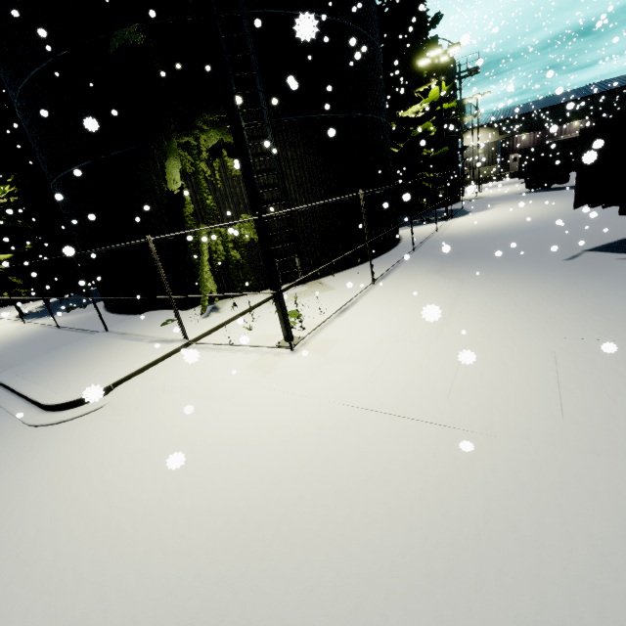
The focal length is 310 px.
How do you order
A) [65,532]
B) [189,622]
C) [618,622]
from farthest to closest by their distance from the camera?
1. [65,532]
2. [189,622]
3. [618,622]

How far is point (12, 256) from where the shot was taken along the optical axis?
766 inches

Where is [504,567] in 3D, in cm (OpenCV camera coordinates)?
(167, 223, 274)

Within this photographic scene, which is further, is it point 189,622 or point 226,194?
point 226,194

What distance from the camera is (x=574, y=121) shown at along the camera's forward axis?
42.6 meters

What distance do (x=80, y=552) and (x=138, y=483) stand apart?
94 centimetres

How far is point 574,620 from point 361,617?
160cm

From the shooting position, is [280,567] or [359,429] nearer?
[280,567]

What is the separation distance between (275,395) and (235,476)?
1.82 m

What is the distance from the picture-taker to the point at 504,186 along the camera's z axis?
3988 centimetres

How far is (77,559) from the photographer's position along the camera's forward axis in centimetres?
360

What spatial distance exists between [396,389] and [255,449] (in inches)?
98.3

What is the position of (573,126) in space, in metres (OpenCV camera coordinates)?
(37.76, -26.99, 45.34)

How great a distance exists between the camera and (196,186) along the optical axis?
1123cm

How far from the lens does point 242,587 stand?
299 centimetres

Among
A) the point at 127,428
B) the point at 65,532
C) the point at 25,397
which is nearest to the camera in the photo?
the point at 65,532

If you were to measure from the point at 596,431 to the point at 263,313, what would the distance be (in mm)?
8479

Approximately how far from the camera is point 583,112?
43031 millimetres

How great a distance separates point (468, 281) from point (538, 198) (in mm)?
20270

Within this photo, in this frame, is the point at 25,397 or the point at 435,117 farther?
the point at 435,117

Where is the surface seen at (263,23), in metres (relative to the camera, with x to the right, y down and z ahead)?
(-1.63, -9.52, 10.30)

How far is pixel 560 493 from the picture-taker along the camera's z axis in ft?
10.6

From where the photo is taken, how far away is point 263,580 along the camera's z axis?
301cm
